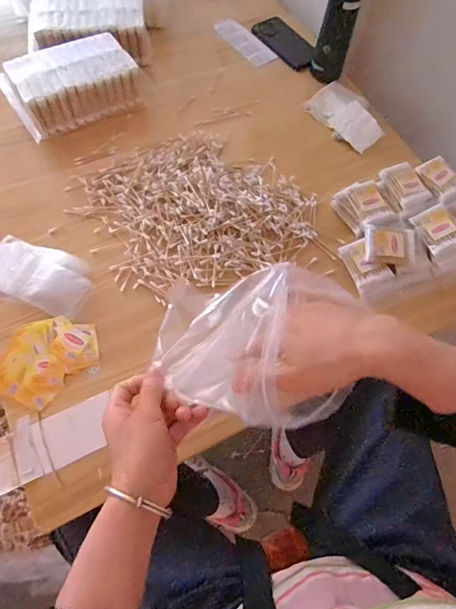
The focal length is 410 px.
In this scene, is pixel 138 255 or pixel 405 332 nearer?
pixel 405 332

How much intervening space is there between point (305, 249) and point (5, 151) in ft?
1.669

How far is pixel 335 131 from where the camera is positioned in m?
0.694

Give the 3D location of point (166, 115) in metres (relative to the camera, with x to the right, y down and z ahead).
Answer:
(-0.110, -0.343, 0.732)

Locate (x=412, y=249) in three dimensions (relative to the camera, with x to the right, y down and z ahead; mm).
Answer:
(262, -78, 566)

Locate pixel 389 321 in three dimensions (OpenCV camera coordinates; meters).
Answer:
(0.120, 0.012, 0.300)

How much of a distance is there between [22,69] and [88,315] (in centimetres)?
42.8

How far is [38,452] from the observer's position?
0.480 metres

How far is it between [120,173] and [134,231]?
12.7cm

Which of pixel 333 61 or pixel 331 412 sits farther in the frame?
pixel 333 61

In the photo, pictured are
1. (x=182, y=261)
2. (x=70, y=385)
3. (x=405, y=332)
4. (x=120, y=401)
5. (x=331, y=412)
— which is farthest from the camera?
(x=182, y=261)

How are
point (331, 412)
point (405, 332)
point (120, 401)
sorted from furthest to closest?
point (120, 401) → point (331, 412) → point (405, 332)

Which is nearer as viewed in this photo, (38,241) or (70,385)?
(70,385)

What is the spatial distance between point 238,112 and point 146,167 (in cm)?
21.7

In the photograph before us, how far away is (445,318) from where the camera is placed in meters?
0.581

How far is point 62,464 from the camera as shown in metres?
0.480

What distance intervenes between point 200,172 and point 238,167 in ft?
0.256

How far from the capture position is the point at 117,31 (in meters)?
0.714

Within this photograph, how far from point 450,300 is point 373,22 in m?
0.555

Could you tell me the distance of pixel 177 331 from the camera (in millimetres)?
429

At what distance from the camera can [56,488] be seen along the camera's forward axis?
471mm

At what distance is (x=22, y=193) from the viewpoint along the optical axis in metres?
0.637

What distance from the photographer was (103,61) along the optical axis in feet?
2.186
